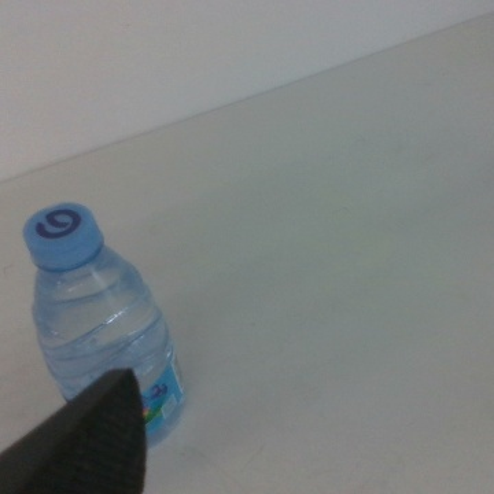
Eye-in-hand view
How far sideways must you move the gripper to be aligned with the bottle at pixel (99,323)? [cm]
From here, 11.0 centimetres left.
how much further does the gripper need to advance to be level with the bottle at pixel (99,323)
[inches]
6.7 inches or so.
